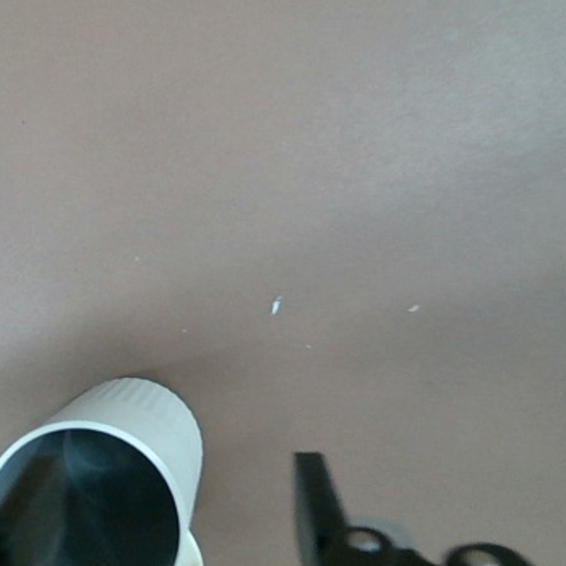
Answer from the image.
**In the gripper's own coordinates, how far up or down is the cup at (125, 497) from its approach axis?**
Down by 7.7 cm

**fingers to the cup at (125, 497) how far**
About 15.9 cm

